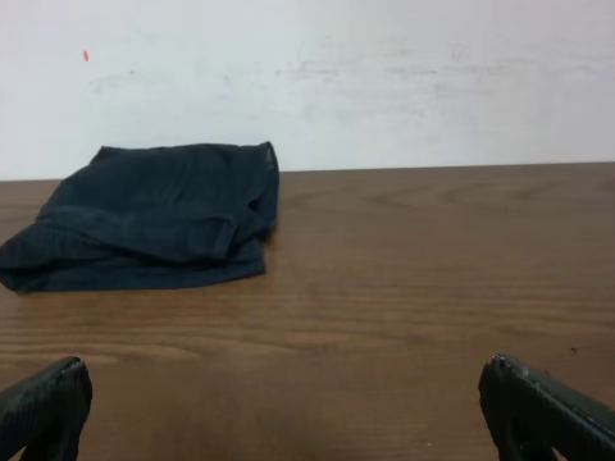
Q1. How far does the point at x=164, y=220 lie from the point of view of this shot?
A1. 395 millimeters

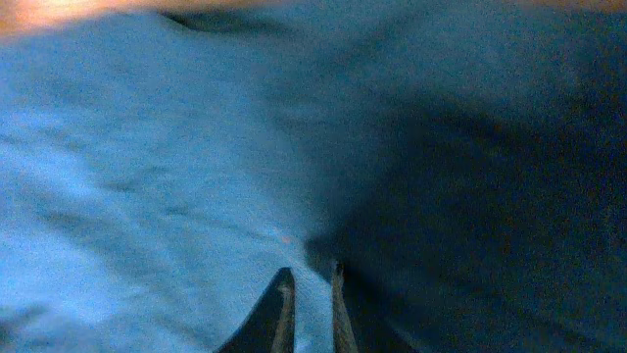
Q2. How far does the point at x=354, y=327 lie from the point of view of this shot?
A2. 61 millimeters

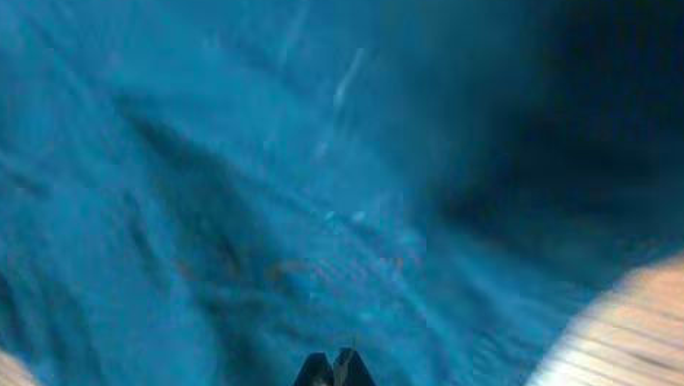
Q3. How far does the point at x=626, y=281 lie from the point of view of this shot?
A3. 136 millimeters

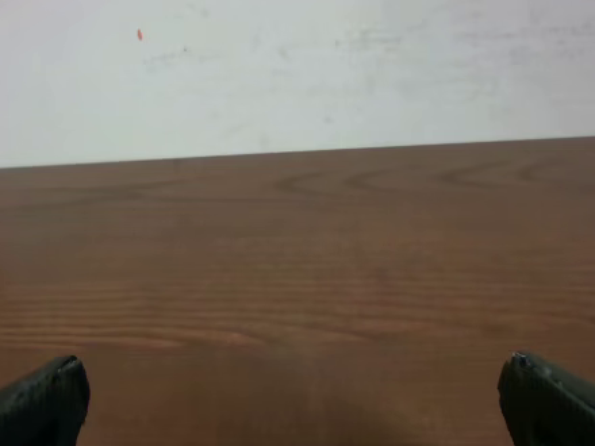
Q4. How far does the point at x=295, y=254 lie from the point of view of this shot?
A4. 413 millimeters

